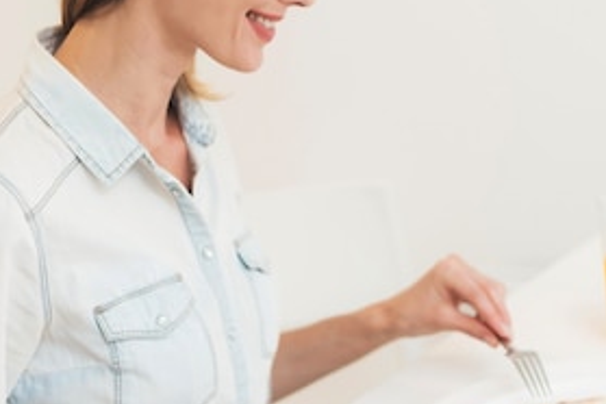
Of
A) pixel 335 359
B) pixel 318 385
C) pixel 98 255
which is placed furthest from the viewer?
pixel 318 385

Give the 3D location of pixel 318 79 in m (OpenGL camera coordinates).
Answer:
(0.02, 0.18, -2.58)

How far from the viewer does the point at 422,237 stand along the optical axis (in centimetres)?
256

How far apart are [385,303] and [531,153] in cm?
88

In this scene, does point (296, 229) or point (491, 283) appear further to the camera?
point (296, 229)

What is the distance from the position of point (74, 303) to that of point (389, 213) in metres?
0.67

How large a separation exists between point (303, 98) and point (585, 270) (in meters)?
0.93

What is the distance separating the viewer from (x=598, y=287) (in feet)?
5.54

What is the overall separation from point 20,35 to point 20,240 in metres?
1.55

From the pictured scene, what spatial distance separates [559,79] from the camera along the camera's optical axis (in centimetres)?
240

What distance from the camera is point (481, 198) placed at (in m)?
2.51

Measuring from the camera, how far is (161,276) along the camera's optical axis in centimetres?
140

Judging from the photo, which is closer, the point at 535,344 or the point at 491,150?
the point at 535,344

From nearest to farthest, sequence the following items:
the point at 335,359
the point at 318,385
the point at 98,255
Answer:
the point at 98,255
the point at 335,359
the point at 318,385

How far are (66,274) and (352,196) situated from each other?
66cm

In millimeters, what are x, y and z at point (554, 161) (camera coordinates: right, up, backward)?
(356, 57, -2433)

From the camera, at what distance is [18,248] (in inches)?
51.2

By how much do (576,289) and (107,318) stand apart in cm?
54

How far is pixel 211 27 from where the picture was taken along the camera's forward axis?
1423mm

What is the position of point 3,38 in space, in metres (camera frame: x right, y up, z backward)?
(-0.49, 0.27, -2.82)

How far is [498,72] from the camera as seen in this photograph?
244 centimetres

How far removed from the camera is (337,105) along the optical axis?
258cm

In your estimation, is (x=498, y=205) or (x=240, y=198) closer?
(x=240, y=198)
